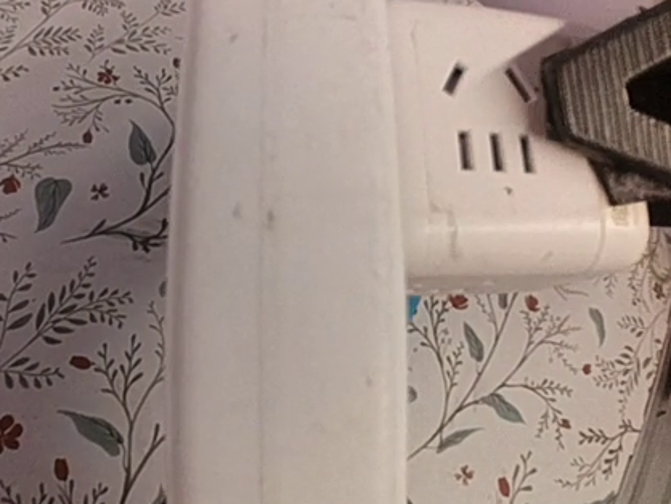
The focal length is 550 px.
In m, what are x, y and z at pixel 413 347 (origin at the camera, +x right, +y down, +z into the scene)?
(0.042, 0.051, 0.286)

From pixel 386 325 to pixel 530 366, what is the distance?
27.3cm

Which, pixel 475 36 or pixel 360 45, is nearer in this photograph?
pixel 360 45

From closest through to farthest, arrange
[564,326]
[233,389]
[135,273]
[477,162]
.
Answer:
1. [233,389]
2. [477,162]
3. [135,273]
4. [564,326]

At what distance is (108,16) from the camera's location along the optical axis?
12.98 inches

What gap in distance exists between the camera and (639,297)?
1.222 feet

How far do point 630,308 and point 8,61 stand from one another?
17.95 inches

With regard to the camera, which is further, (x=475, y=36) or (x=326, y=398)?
(x=475, y=36)

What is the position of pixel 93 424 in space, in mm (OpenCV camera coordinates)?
(-103, 76, 212)

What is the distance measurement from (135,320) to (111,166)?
90mm

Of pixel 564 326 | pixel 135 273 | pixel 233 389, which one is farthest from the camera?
pixel 564 326

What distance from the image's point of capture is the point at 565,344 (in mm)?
324

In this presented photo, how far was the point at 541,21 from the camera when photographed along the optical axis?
10.1 centimetres

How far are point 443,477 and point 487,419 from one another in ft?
0.140

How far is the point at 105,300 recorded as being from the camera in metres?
0.241

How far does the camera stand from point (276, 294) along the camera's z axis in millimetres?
63

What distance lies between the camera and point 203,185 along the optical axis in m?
0.064

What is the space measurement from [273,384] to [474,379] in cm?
25.0

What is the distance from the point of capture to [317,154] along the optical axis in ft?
0.220

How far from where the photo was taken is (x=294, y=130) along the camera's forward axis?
2.65 inches

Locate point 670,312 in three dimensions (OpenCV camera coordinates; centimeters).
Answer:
(26.6, 4.9, 37.9)

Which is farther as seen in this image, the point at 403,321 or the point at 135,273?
the point at 135,273
